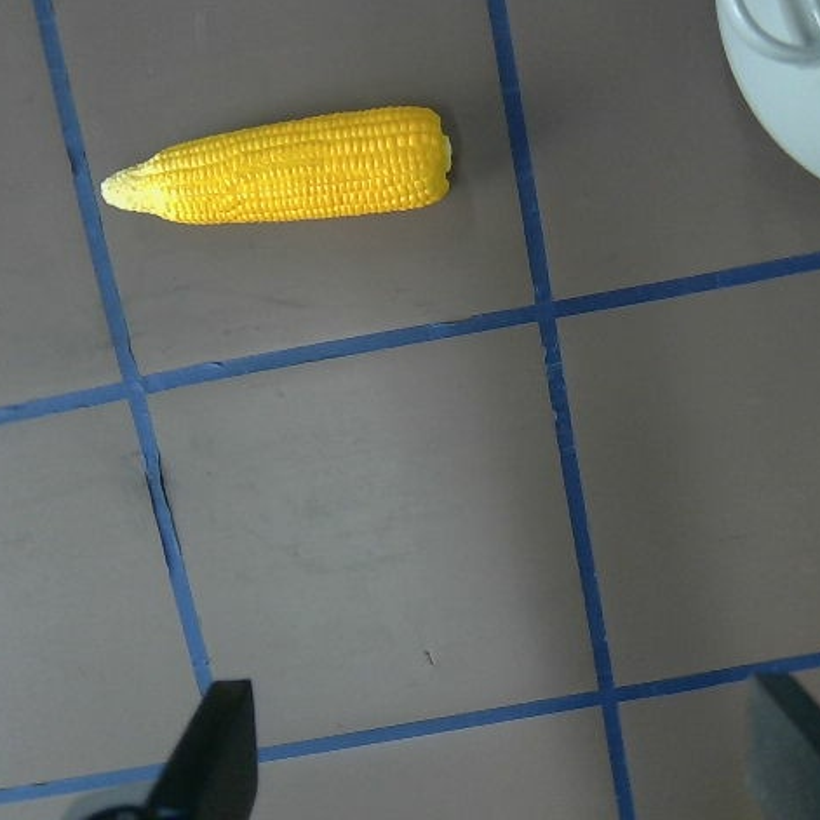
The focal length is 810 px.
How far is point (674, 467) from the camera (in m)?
0.472
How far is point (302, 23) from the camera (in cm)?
43.6
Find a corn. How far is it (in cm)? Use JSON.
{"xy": [375, 159], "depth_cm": 40.2}
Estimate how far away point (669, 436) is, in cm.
46.9
